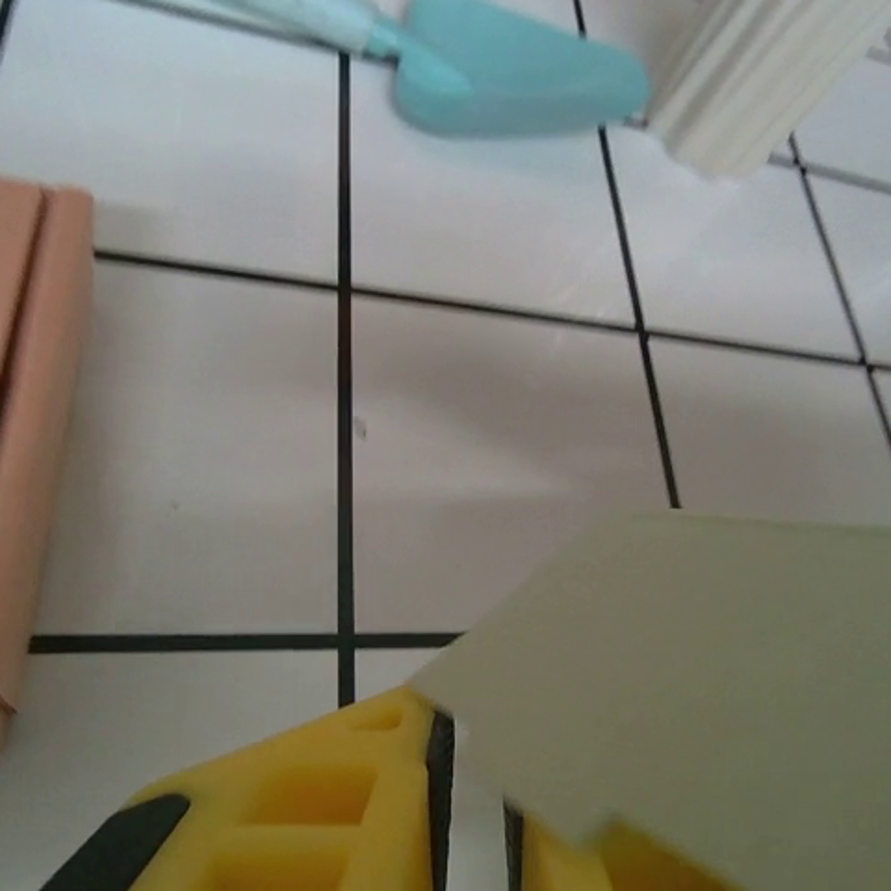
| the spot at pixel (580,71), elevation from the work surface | 0.7 inches |
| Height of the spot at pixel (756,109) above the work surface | 1.3 inches |
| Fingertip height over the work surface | 3.2 inches |
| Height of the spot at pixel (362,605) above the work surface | 0.0 inches |
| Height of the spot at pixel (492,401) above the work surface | 0.0 inches |
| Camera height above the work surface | 6.9 inches |
